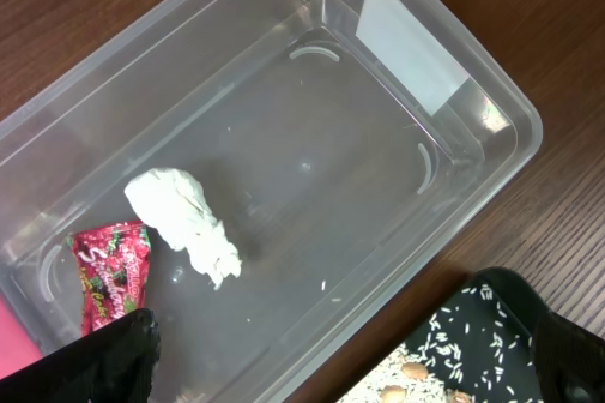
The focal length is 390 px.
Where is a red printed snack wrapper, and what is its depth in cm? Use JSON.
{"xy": [110, 247], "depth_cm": 26.3}
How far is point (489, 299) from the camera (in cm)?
28.3
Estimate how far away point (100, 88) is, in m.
0.21
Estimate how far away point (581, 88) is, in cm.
31.7
